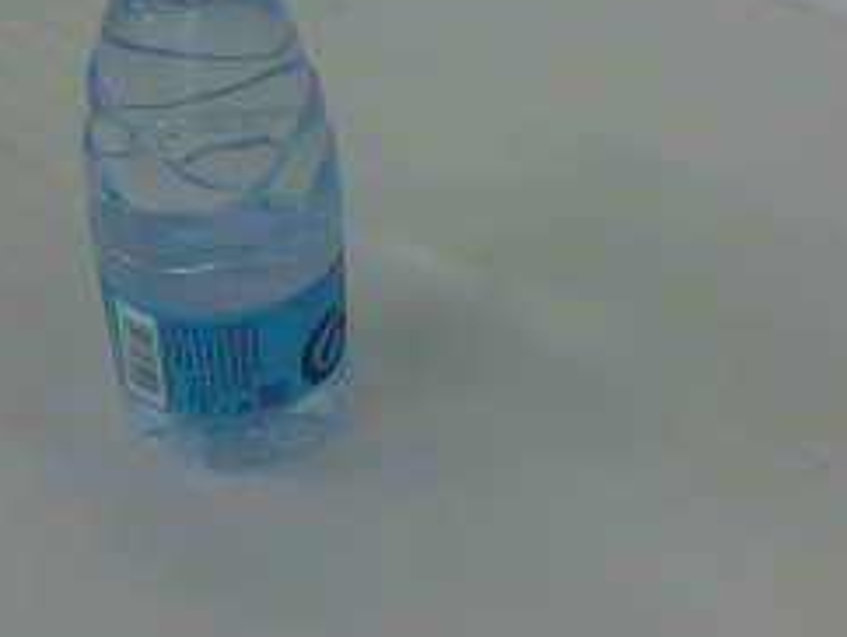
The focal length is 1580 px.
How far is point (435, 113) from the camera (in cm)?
57.3
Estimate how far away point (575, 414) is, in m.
0.458
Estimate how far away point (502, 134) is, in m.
0.564
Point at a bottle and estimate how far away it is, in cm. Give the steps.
Pixel: (215, 176)
Opposite edges: (89, 164), (334, 151)
Span in the image = √((334 − 89)² + (164 − 151)²) = 245 px
Real span ≈ 5.9 cm
Depth = focal length × real span ÷ span in the image = 1580 × 5.9 ÷ 245 = 38.0 cm
